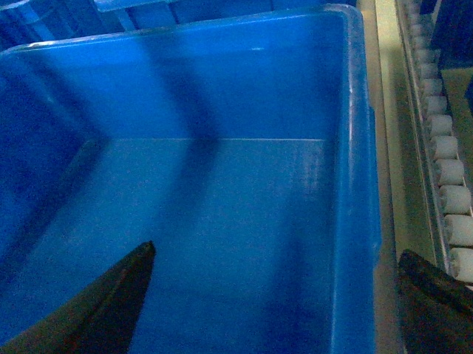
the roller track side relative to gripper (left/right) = right
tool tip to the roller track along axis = 9.0 inches
